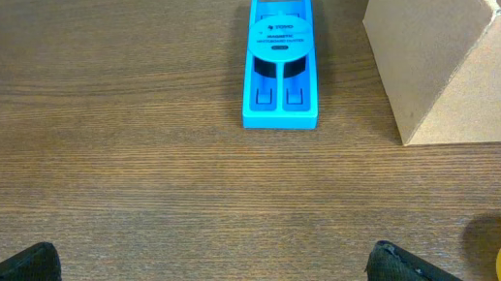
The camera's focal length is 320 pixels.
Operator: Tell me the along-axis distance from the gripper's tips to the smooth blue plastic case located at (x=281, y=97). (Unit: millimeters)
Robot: 146 millimeters
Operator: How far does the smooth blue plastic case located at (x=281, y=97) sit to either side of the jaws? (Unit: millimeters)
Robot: 46 millimeters to the right
